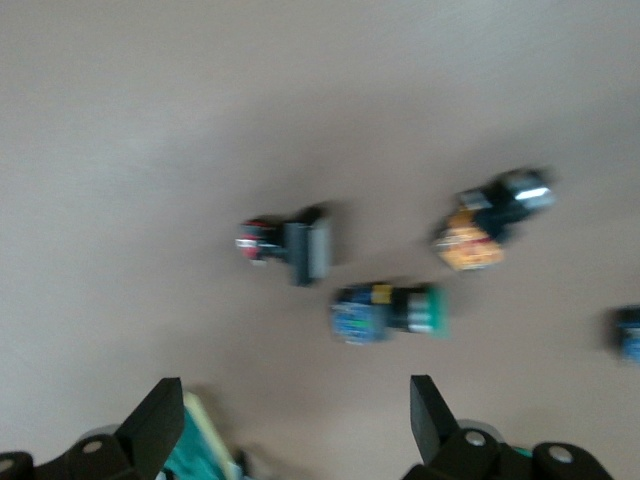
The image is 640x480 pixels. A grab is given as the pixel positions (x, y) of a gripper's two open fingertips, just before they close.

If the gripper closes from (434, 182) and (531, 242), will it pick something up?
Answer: Yes

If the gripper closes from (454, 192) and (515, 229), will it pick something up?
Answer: Yes

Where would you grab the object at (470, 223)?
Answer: [[453, 186], [519, 232]]

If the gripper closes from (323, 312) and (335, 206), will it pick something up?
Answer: No

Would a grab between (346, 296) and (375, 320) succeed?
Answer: No

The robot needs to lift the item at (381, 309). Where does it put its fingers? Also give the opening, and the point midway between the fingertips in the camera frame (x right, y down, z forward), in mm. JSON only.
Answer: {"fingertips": [[380, 272], [393, 334]], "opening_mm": 56, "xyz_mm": [49, 48, 294]}

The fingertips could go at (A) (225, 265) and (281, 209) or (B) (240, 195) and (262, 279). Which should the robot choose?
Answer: B

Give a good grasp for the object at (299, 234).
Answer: [[289, 183], [294, 293]]

